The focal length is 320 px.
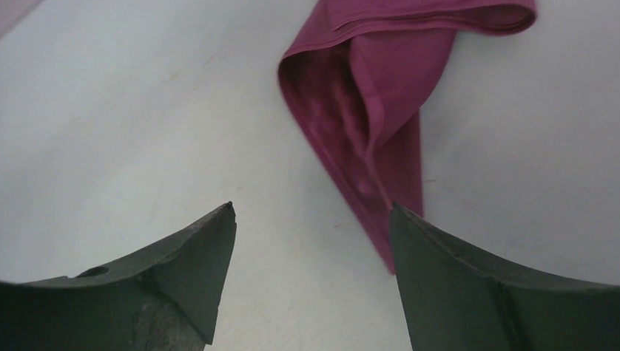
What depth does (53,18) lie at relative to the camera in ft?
0.964

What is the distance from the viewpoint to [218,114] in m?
0.236

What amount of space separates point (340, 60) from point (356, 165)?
7.4cm

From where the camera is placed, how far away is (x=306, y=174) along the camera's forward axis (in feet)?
0.695

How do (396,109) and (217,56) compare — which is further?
(217,56)

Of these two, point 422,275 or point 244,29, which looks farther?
point 244,29

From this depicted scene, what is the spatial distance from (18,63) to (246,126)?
235 millimetres

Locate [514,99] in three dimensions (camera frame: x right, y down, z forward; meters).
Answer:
(0.129, -0.048, 0.198)

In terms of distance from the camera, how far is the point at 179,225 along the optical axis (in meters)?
0.221

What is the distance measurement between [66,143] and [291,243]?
20.4 cm

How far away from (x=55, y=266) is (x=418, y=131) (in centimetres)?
27.3

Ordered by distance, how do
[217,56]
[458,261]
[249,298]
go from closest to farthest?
[458,261]
[249,298]
[217,56]

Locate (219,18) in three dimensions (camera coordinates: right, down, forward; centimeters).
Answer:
(-7.3, -12.7, 25.7)

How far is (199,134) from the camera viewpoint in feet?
0.769

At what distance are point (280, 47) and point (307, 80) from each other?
4.0 cm

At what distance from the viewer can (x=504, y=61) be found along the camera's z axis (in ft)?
0.672

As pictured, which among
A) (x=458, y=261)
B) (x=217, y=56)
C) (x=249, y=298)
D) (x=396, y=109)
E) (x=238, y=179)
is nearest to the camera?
(x=458, y=261)

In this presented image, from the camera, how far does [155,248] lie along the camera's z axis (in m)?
0.094

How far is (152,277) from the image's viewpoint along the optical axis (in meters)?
0.074

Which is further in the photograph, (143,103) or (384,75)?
(143,103)

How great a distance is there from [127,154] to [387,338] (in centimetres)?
22.1

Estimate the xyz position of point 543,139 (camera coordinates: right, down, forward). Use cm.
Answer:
(14.1, -2.2, 18.9)

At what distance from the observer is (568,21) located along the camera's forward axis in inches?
8.01
